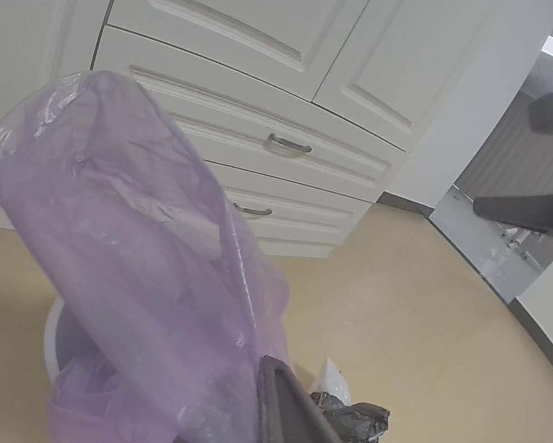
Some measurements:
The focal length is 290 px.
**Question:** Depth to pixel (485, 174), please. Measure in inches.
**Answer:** around 200 inches

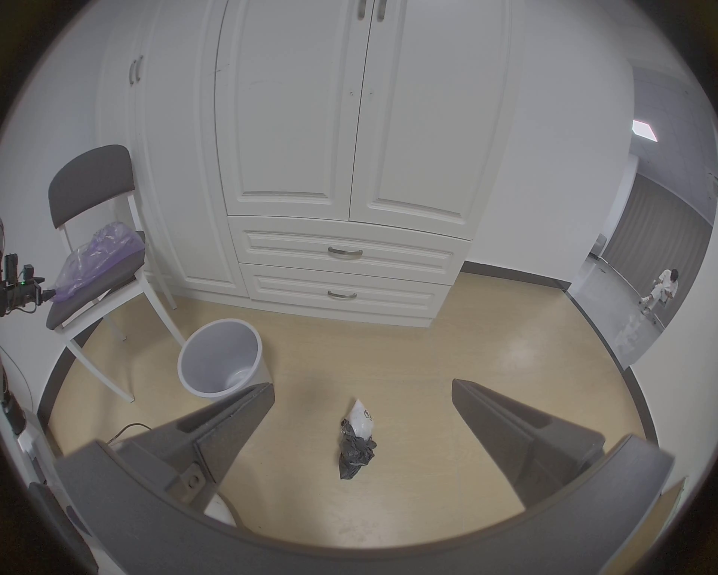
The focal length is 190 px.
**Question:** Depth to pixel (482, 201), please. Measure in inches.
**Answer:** around 19 inches

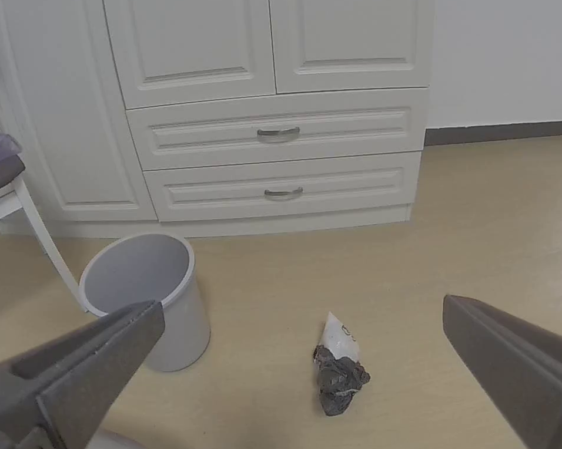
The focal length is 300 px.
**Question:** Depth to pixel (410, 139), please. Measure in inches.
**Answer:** around 30 inches

